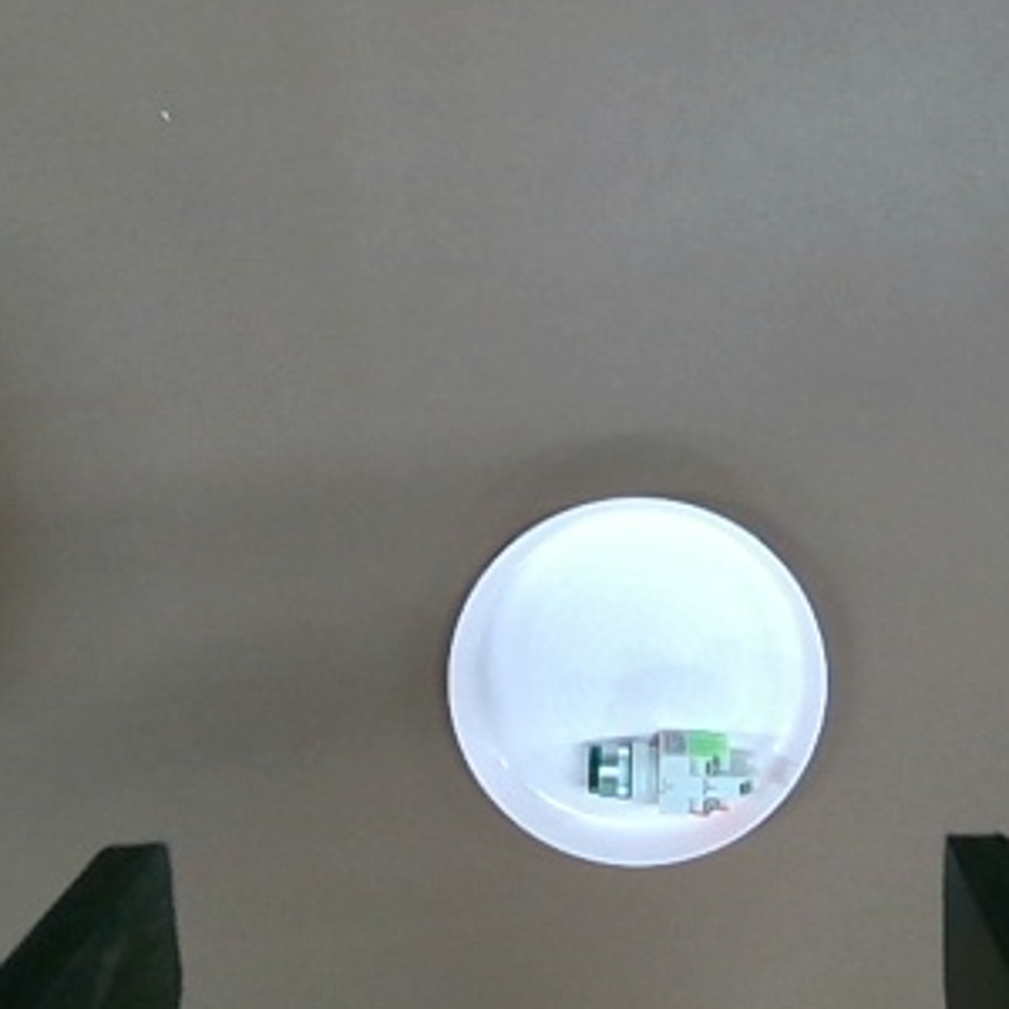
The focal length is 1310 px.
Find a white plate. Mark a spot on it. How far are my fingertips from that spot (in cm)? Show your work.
Where the fingertips would meet: at (561, 862), depth ≈ 16.4 cm
White plate: at (633, 617), depth ≈ 64.5 cm
Ahead = object depth - fingertip depth = 64.5 - 16.4 = 48.1 cm
Right of the fingertips ≈ 0.4 cm
Down from the fingertips ≈ 5.3 cm
Total distance = √(ahead² + right² + down²) = √(48.1² + 0.4² + 5.3²) = 48.4 cm
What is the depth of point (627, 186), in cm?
63.1
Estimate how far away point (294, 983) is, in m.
0.666
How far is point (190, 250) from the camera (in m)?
0.634
